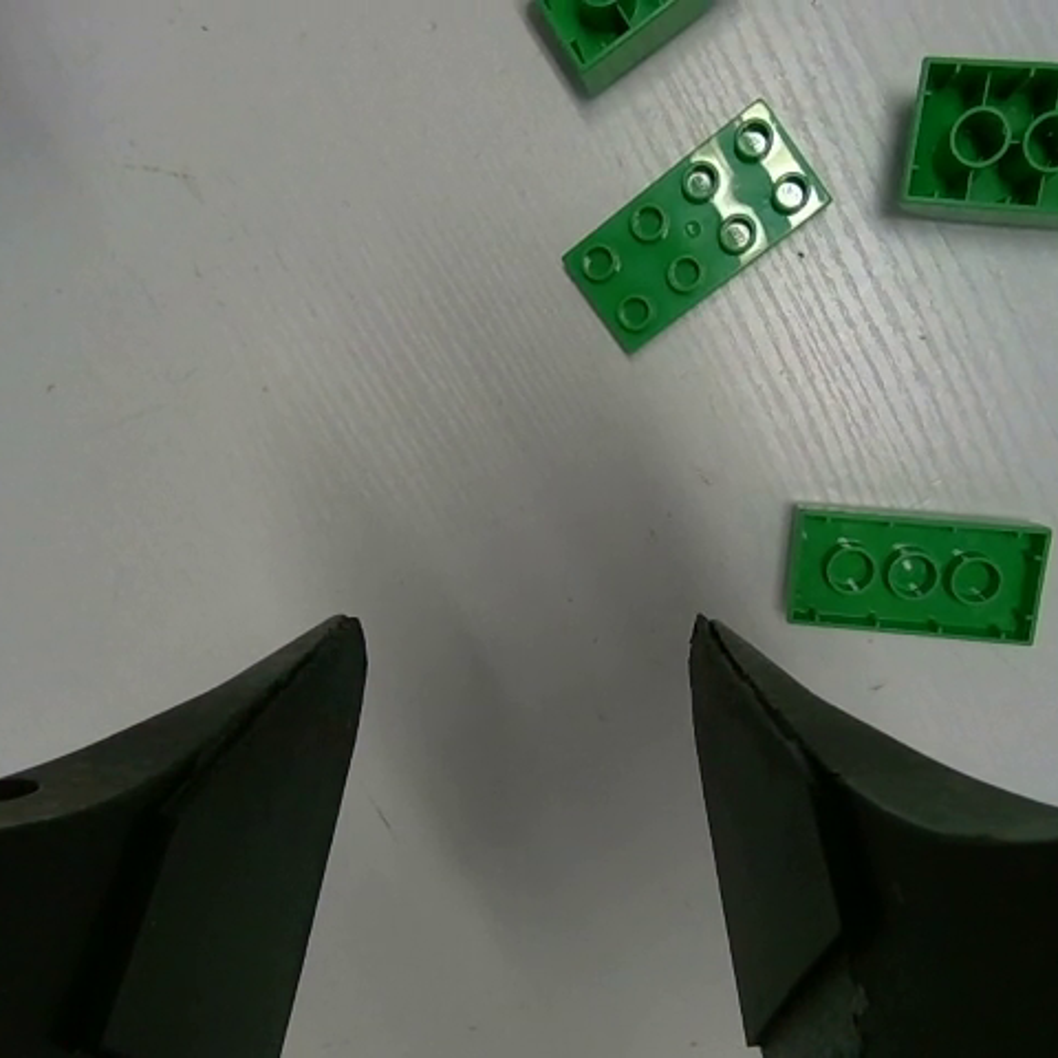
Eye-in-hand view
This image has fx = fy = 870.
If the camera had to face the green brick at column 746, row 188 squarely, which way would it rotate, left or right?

Right

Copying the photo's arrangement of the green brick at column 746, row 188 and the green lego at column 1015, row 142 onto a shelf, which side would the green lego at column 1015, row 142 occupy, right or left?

Right

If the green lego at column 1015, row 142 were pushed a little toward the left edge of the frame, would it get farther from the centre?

No

